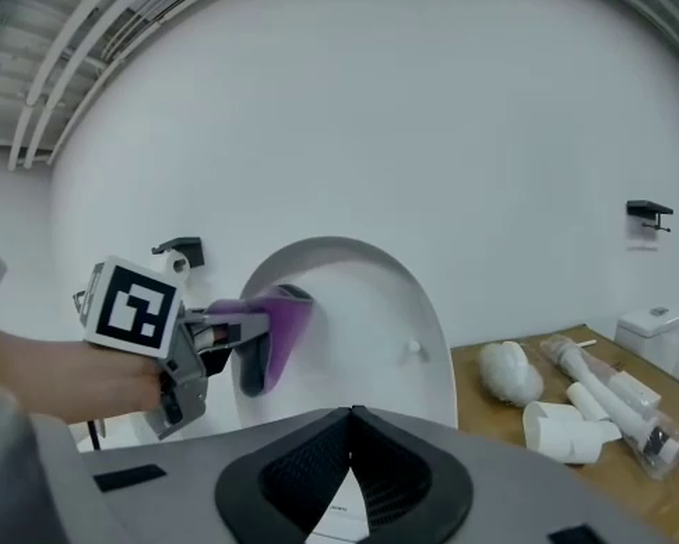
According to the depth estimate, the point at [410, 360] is 10.9 inches from the camera.
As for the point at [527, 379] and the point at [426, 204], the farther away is the point at [426, 204].
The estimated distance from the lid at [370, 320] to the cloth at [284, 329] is 4.9 inches.
